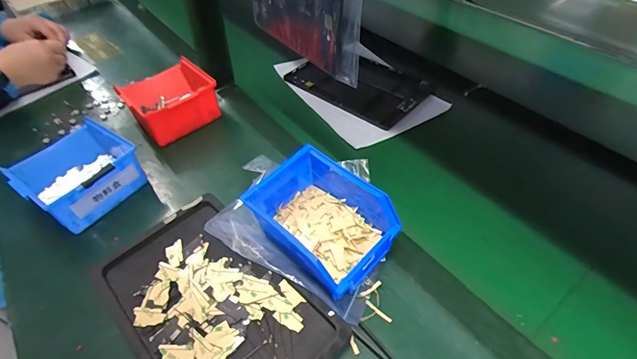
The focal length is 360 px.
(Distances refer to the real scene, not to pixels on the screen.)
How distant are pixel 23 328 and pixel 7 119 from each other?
592 millimetres

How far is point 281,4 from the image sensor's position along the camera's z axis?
39.5 centimetres

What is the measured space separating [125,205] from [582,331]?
22.58 inches

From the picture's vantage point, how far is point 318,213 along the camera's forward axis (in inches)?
16.25

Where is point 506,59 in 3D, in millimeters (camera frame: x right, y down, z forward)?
(551, -351, 1042)

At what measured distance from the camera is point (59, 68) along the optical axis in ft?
3.21

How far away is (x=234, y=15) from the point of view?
61.8 centimetres

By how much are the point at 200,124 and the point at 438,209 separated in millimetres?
411

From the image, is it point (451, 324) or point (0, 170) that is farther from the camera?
point (0, 170)

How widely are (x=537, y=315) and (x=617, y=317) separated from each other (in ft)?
0.28

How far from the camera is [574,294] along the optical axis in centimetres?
38.2

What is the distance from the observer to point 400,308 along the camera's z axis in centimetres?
36.3

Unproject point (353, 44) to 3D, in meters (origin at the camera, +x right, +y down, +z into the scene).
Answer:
(0.034, -0.130, 0.343)

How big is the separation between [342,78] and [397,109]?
26.2 centimetres

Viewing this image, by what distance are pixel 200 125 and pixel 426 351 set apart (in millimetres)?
485

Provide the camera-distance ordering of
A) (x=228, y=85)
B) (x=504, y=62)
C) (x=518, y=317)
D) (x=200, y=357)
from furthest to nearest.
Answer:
(x=504, y=62) > (x=228, y=85) > (x=518, y=317) > (x=200, y=357)

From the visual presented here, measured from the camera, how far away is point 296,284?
0.36 metres

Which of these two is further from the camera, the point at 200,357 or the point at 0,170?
the point at 0,170

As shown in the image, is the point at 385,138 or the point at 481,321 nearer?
the point at 481,321

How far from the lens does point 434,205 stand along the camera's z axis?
0.47 m

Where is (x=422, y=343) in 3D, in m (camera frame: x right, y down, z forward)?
(0.099, 0.156, 0.340)

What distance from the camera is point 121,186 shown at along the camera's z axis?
0.50 meters

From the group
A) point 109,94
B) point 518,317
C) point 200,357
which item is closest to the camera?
point 200,357
